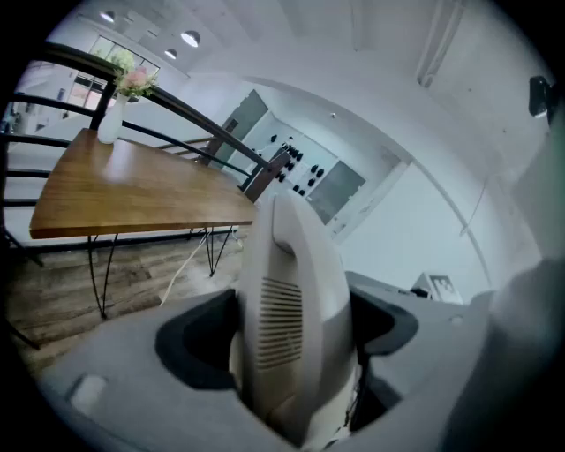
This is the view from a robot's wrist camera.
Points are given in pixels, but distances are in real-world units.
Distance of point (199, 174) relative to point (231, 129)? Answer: About 215.3 centimeters
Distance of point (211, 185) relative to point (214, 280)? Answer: About 82.0 centimeters
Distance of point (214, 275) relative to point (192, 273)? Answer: About 20.5 centimeters
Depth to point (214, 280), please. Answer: About 104.4 centimeters
